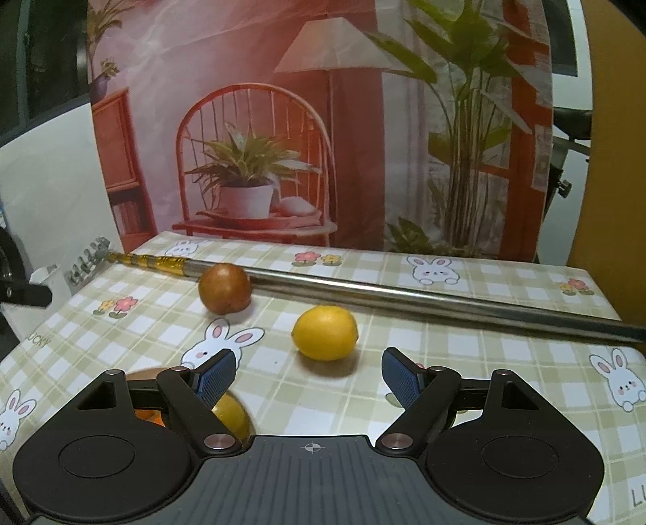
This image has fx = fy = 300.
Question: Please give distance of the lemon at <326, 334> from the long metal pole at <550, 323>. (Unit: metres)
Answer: Approximately 0.266 m.

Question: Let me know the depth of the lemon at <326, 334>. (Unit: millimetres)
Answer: 271 mm or so.

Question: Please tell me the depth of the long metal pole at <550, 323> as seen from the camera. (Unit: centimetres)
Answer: Roughly 26.7 cm from the viewpoint.

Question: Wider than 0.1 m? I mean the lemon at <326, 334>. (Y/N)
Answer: N

